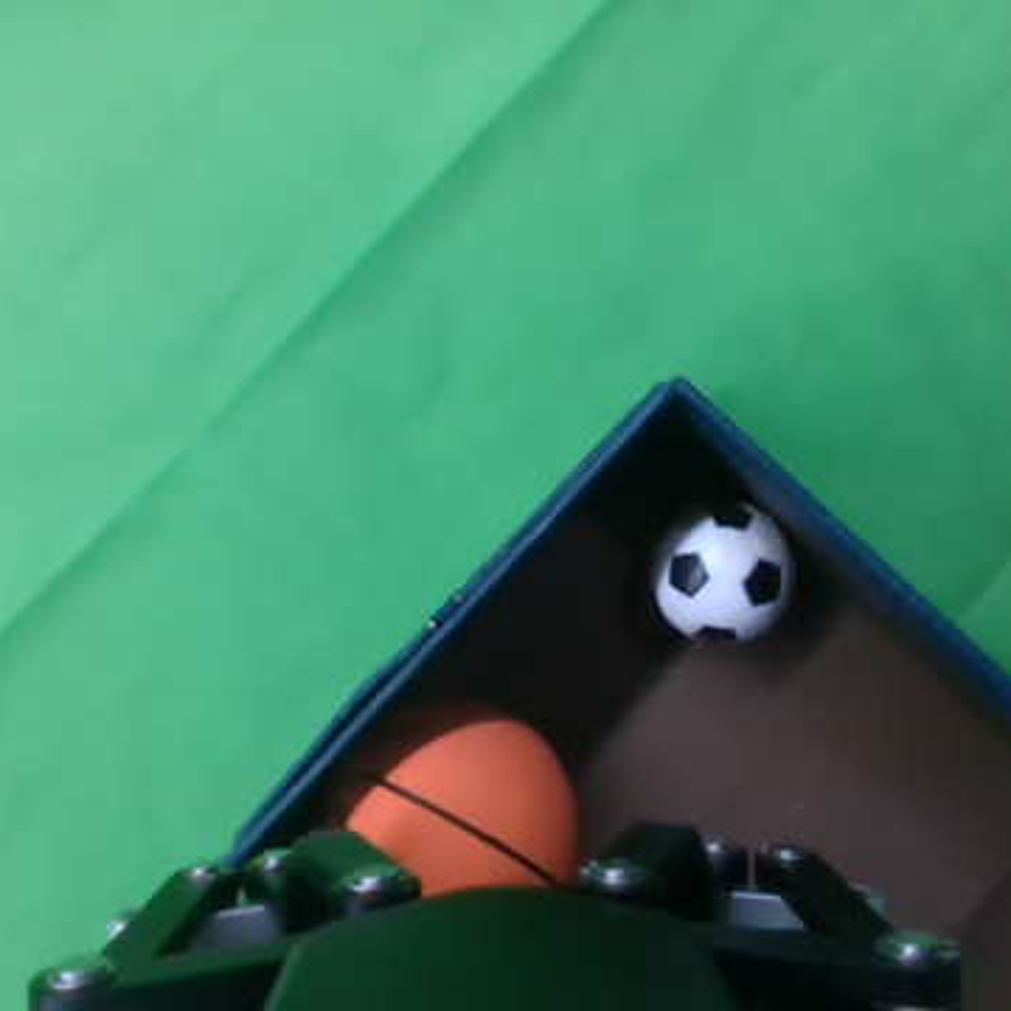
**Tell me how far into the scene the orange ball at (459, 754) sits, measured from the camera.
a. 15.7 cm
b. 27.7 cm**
b. 27.7 cm

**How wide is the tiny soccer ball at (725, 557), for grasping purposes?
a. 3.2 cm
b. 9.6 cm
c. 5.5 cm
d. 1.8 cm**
a. 3.2 cm

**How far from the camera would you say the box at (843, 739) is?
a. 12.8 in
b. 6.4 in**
a. 12.8 in

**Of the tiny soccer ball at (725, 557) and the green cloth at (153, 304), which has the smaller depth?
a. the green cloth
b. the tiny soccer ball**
b. the tiny soccer ball

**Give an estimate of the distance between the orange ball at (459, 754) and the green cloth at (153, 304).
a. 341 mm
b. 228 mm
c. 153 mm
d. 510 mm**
c. 153 mm

